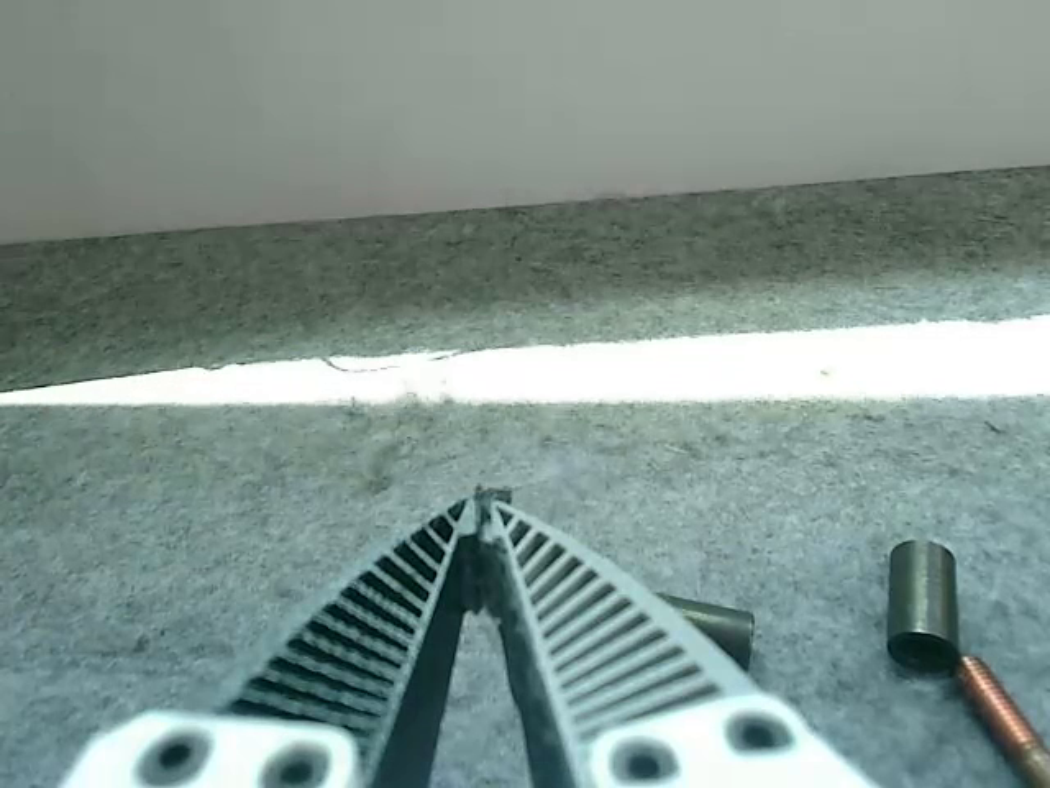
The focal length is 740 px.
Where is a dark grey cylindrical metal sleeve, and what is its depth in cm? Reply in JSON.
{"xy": [924, 606], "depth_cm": 20.7}
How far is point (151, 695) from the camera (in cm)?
22.2
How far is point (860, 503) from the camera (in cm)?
25.5
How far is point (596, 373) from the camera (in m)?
0.321
